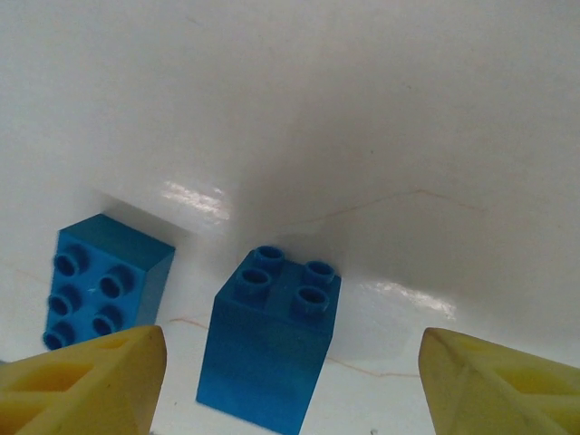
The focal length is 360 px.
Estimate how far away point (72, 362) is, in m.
0.07
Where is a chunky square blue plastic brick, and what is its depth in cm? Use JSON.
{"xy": [111, 267], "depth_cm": 11.2}
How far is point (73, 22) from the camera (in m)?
0.11
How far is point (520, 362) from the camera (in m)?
0.07
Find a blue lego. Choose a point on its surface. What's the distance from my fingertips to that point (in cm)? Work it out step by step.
Where the fingertips would meet: pixel (293, 344), depth: about 9.4 cm
Blue lego: pixel (275, 308), depth: about 9.3 cm
Ahead = object depth - fingertip depth = 9.3 - 9.4 = -0.1 cm
Right of the fingertips: about -0.5 cm
Down from the fingertips: about -1.0 cm
Total distance = sqrt(ahead^2 + right^2 + down^2) = sqrt((-0.1)^2 + (-0.5)^2 + (-1.0)^2) = 1.1 cm
